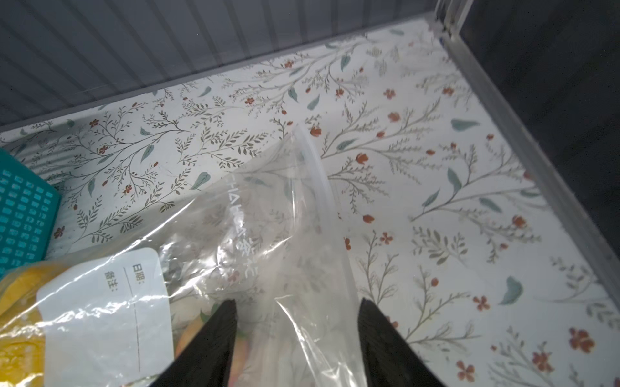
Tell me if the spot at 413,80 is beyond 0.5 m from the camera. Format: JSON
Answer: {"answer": false}
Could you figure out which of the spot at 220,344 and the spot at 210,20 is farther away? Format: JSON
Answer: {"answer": "spot at 210,20"}
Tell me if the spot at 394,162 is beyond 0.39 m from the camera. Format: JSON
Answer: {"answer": false}
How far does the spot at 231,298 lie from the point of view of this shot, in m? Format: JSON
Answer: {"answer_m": 0.233}
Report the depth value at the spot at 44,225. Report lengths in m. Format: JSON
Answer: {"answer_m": 0.306}
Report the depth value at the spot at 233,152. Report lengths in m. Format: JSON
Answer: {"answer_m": 0.317}
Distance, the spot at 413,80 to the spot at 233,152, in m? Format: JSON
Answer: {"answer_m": 0.278}
